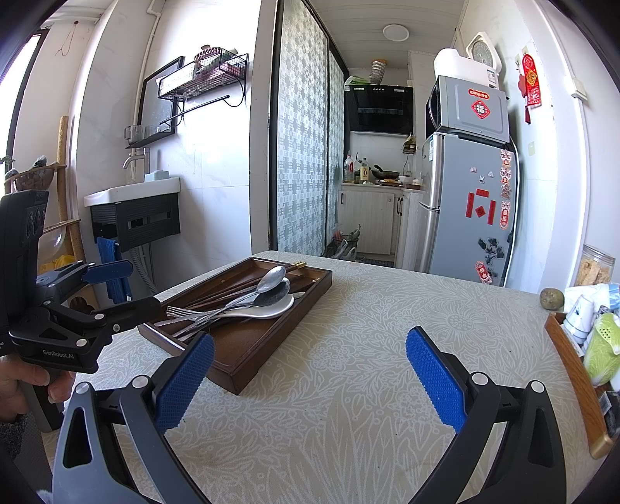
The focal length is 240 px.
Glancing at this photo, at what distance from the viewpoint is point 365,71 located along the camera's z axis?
2005 mm

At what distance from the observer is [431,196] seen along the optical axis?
80.6cm

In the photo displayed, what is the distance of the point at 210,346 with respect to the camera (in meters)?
0.099

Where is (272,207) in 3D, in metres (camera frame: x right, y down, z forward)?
(-0.165, -0.244, 1.058)

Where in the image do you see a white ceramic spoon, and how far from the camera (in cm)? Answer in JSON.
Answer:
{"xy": [267, 309], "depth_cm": 29.4}

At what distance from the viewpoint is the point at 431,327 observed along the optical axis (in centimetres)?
29.2

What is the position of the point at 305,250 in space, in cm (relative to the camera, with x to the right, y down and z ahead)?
(-2.4, -7.1, 156.5)

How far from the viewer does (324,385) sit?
208 mm

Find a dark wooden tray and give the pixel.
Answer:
(248, 349)

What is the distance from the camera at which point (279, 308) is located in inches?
11.48

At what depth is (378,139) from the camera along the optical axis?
7.536 ft

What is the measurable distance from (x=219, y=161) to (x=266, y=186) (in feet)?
0.710

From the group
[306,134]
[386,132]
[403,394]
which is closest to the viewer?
[403,394]

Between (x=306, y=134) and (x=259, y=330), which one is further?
(x=306, y=134)

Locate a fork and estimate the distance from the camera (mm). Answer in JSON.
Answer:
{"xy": [182, 311], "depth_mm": 274}

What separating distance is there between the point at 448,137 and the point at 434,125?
10.7 cm

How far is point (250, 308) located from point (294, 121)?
1157mm

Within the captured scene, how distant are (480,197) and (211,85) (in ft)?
3.622

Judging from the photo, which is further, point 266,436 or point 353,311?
point 353,311

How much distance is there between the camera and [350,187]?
7.056 feet
